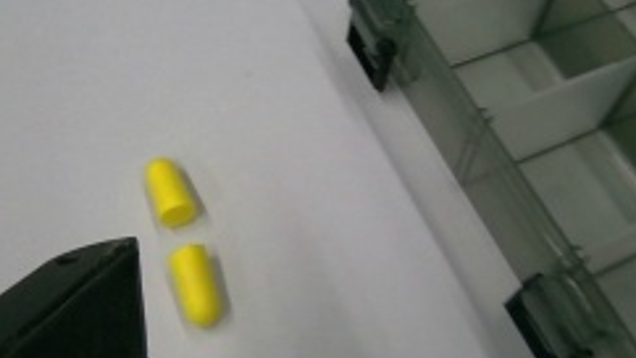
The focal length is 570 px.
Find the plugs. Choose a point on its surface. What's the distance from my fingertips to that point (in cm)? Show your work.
Where the fingertips would meet: at (409, 246), depth ≈ 11.2 cm
Plugs: at (172, 190), depth ≈ 18.7 cm
Ahead = object depth − fingertip depth = 18.7 − 11.2 = 7.5 cm
Right of the fingertips ≈ -7.2 cm
Down from the fingertips ≈ -1.4 cm
Straight-line distance = √(ahead² + right² + down²) = √(7.5² + (-7.2)² + (-1.4)²) = 10.5 cm
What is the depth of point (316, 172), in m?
0.207
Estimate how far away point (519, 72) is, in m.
0.229
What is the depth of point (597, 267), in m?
0.182
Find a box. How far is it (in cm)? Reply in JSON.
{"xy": [466, 180], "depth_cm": 19.7}
